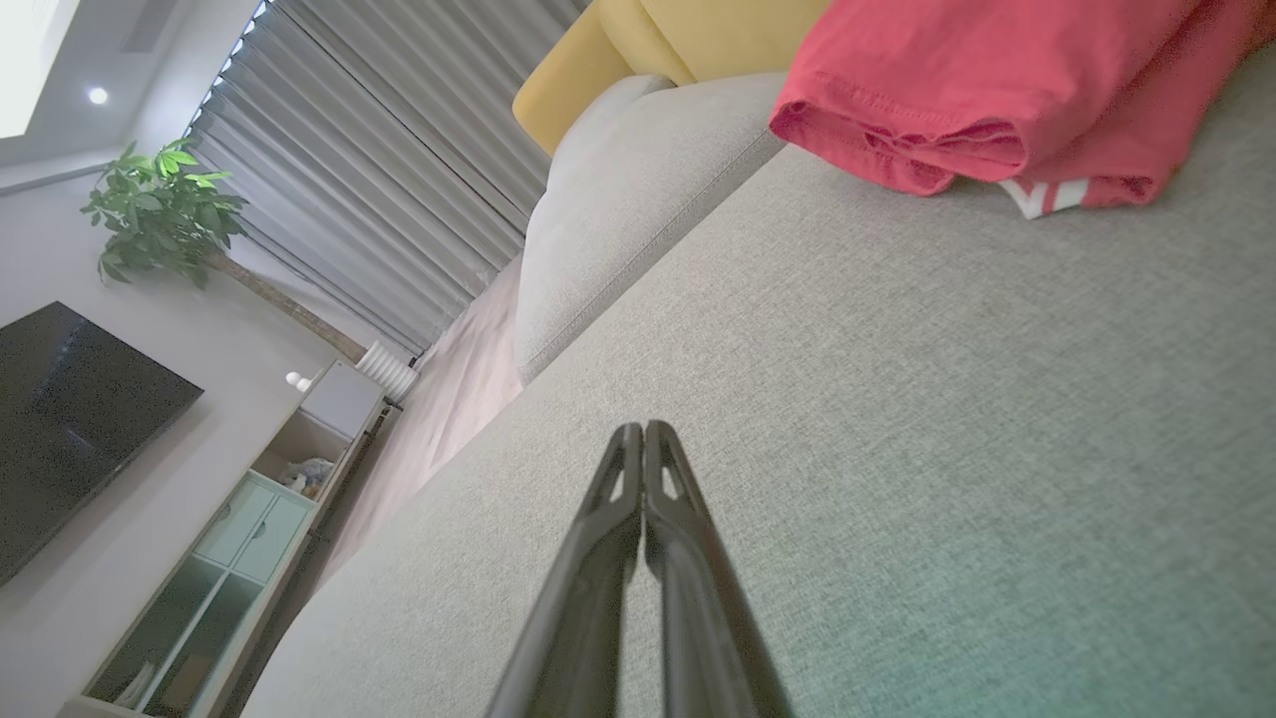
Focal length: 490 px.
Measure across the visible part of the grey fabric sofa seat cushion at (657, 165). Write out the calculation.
True span ≈ 46.8 cm
Opposite edges: (519, 294), (755, 75)
Span in the image = √((755 − 519)² + (294 − 75)²) = 322 px
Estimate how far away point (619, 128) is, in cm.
108.8
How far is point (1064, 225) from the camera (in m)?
0.16
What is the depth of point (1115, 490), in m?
0.11
